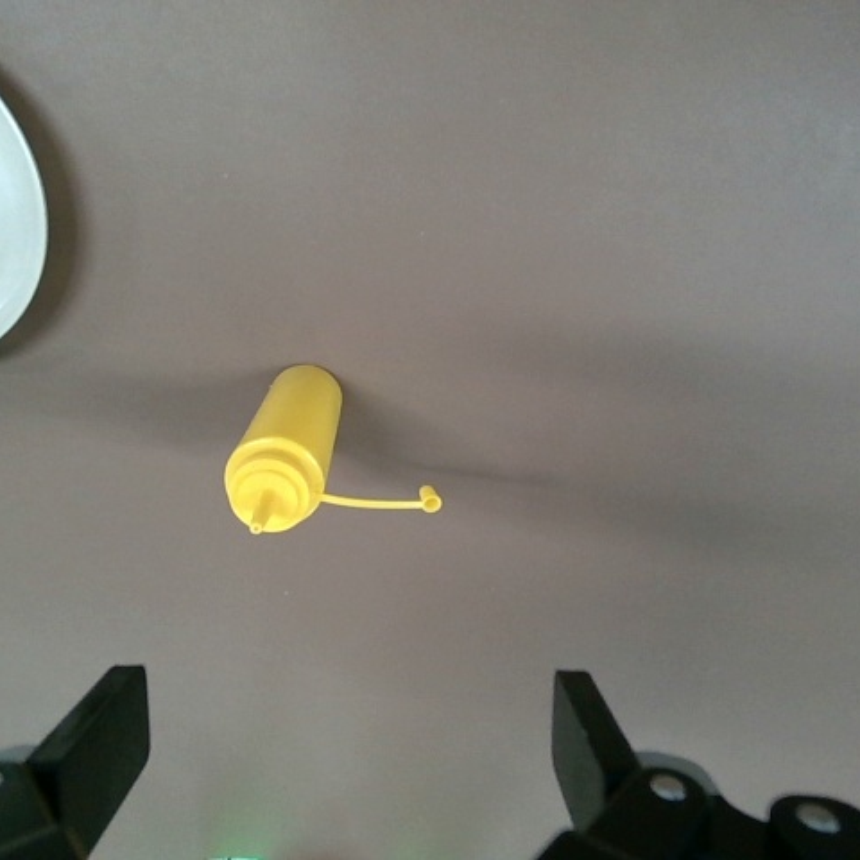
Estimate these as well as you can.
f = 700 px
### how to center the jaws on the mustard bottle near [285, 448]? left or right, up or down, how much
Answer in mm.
43 millimeters left, 33 millimeters up

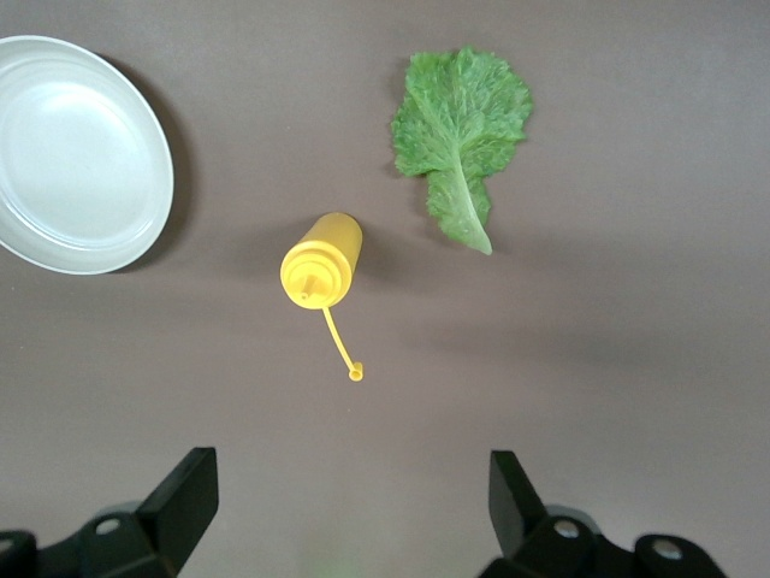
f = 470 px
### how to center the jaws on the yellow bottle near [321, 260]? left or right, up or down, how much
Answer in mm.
31 millimeters left, 63 millimeters up

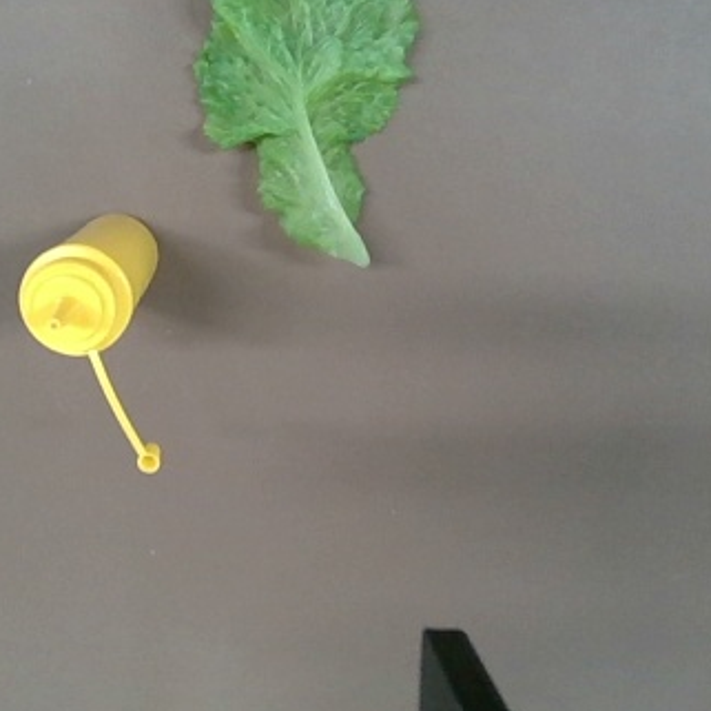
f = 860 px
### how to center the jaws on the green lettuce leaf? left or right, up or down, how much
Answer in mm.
49 millimeters right, 169 millimeters up

